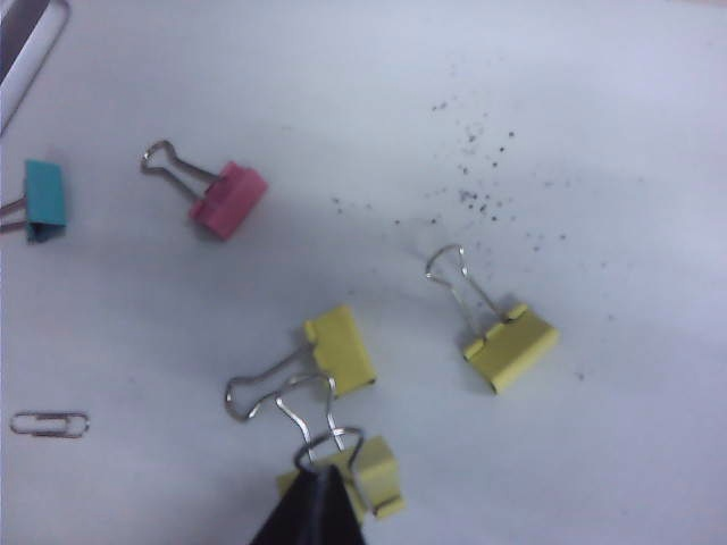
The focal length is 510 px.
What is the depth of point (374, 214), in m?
0.184
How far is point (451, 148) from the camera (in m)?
0.188
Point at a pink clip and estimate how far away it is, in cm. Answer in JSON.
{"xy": [231, 200], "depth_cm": 18.1}
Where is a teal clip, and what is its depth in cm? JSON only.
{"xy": [46, 200], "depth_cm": 18.8}
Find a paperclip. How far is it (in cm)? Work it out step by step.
Pixel: (48, 422)
Opposite edges: (10, 423), (89, 426)
Size in the image = √((89 − 10)² + (426 − 423)²) = 79 px
True size ≈ 2.8 cm
Depth = focal length × true size ÷ size in the image = 510 × 2.8 ÷ 79 = 18.1 cm
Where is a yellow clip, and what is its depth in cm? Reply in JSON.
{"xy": [379, 472], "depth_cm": 11.2}
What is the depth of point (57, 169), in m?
0.196
